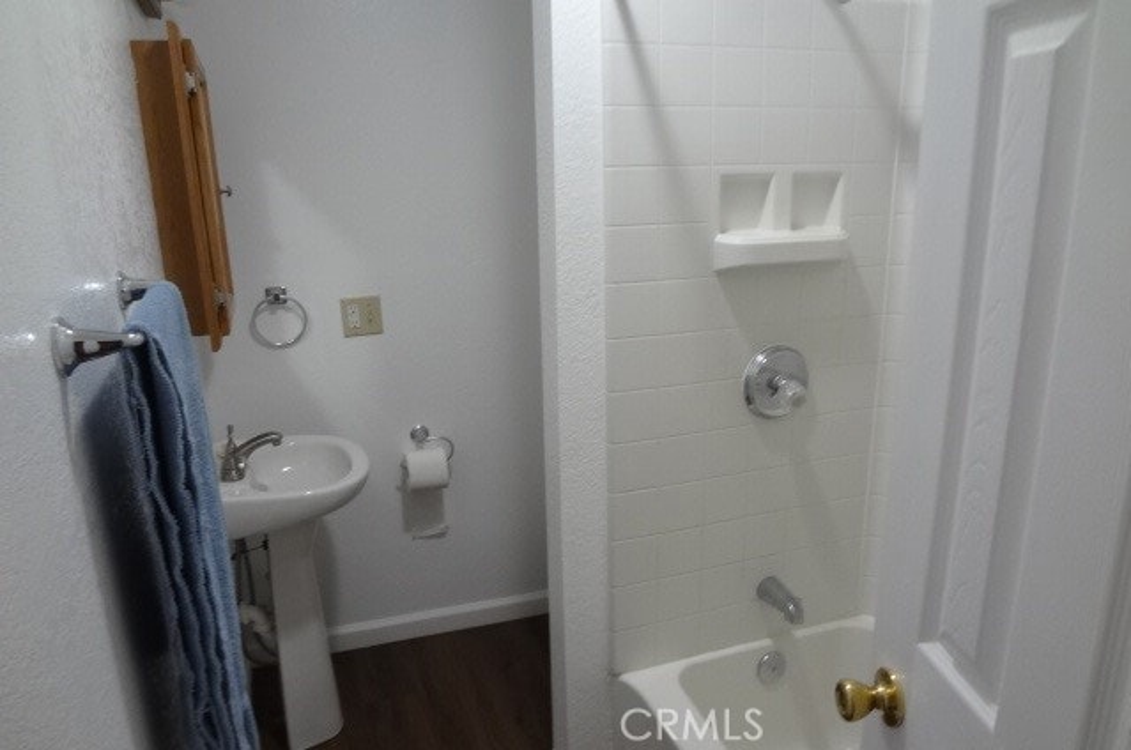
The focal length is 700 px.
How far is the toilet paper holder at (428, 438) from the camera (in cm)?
227.3
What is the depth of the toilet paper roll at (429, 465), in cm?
218.6
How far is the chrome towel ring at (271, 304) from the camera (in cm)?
205.3
